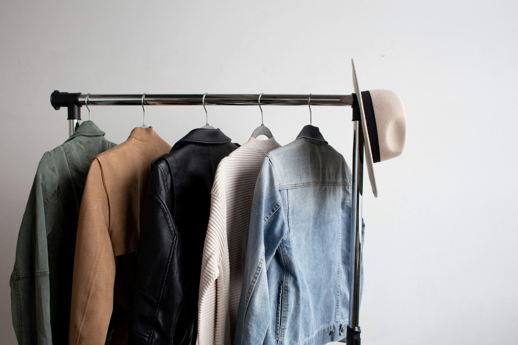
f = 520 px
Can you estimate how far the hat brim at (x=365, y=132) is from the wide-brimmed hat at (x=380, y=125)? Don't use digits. five centimetres
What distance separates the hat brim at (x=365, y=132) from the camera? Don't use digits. one hundred twenty-six centimetres
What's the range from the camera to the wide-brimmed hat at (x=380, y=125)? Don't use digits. one hundred twenty-nine centimetres
